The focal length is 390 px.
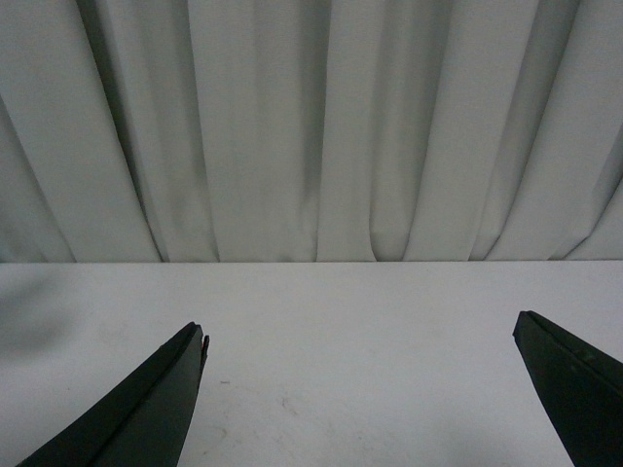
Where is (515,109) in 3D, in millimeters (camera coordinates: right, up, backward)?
(232, 147, -439)

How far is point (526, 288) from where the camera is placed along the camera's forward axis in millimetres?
523

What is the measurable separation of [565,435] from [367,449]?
287 mm

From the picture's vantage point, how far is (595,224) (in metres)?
0.53

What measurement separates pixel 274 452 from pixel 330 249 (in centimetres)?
28.4

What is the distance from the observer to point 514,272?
552 mm

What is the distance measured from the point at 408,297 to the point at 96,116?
0.43 metres

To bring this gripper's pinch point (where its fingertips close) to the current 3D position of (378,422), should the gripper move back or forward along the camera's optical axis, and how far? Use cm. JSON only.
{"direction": "forward", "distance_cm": 25.5}

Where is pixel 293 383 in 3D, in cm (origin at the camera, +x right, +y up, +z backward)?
(-1.9, -14.8, -39.2)

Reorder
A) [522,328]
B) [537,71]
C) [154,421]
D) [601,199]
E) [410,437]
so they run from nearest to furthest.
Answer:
[154,421], [522,328], [410,437], [537,71], [601,199]

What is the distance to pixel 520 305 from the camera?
49.6 centimetres

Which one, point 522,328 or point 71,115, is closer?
point 522,328

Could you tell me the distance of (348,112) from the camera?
0.42 metres

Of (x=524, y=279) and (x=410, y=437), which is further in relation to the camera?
(x=524, y=279)

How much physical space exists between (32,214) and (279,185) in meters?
0.34

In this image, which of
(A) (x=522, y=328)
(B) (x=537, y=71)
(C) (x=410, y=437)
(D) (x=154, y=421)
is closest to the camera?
(D) (x=154, y=421)

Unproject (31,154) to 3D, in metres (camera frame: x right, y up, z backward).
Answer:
(-0.330, 0.099, -0.452)

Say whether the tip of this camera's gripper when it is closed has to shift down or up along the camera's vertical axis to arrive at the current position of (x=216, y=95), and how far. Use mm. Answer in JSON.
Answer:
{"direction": "up", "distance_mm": 175}

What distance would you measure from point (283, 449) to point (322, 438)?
36 millimetres

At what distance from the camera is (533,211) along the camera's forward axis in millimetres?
503

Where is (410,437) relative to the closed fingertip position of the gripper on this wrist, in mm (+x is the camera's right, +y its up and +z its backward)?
(80, -155, -243)

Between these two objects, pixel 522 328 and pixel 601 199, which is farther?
pixel 601 199

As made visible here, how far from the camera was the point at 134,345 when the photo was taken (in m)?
0.44

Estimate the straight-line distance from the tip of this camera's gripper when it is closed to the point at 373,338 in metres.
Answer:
0.36

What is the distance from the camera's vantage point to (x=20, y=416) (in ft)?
1.19

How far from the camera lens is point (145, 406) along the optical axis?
7.1 centimetres

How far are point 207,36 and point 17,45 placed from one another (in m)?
0.19
